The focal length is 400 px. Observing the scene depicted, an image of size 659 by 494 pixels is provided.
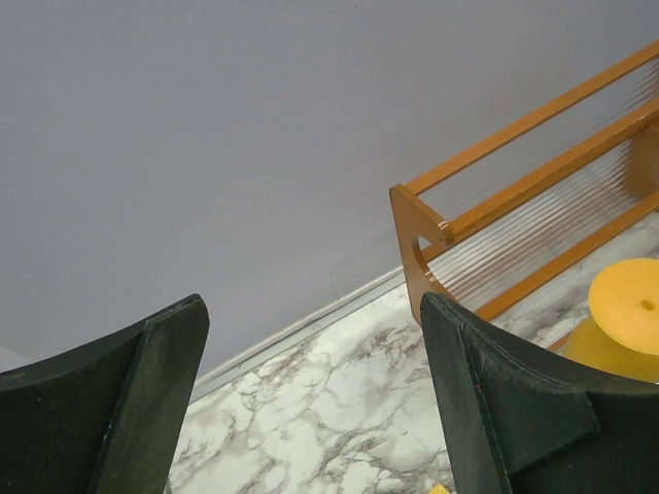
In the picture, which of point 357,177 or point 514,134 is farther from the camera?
point 357,177

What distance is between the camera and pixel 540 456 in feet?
0.22

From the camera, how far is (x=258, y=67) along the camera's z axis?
45.9 cm

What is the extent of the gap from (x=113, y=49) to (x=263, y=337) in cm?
51.6

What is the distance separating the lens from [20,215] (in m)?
0.44

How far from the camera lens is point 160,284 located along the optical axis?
58.2cm

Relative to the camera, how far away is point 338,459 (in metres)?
0.59

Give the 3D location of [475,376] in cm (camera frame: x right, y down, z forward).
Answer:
(3.4, 3.0, 9.6)

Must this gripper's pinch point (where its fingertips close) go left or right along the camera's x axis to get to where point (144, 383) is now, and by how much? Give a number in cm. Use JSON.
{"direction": "left", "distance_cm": 3.9}

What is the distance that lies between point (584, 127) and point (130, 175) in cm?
61.5

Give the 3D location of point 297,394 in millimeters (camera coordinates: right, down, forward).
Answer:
(-61, 237, 672)

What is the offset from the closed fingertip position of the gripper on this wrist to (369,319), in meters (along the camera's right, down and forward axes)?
(0.072, 0.103, 0.585)

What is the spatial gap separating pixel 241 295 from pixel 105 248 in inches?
8.76

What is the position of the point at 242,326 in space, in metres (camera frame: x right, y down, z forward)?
(-0.160, 0.131, 0.713)

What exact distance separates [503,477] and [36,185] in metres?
0.51

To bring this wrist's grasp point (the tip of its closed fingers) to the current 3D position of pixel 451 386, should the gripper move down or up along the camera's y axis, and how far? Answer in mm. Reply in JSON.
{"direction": "down", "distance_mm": 20}

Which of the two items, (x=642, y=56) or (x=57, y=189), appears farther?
(x=642, y=56)

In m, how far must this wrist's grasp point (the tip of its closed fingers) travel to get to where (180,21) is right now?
0.38

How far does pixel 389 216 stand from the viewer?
70.5 centimetres

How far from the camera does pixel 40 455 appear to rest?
0.210ft

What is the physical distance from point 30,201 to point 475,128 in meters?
0.63

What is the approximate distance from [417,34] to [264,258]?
38.5cm

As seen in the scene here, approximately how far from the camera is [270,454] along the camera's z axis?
24.37 inches

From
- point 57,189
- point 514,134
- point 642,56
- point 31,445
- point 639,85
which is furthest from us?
point 639,85

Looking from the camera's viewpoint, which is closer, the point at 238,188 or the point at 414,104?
the point at 238,188

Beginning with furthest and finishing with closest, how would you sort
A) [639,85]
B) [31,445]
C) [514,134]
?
1. [639,85]
2. [514,134]
3. [31,445]

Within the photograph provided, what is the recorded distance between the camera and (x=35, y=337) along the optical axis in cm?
54.4
